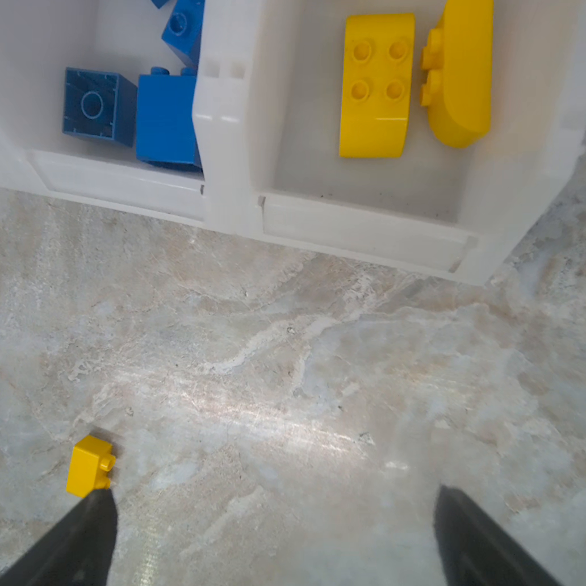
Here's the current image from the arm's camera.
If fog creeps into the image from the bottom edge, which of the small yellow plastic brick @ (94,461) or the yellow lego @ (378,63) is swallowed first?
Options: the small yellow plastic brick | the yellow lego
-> the small yellow plastic brick
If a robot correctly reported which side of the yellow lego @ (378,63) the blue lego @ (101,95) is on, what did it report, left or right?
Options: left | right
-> left
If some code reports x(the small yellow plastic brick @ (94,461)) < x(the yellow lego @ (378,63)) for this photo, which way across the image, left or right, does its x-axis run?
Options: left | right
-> right
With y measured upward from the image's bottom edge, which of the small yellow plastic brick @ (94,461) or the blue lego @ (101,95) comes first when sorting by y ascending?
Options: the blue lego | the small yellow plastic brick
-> the small yellow plastic brick
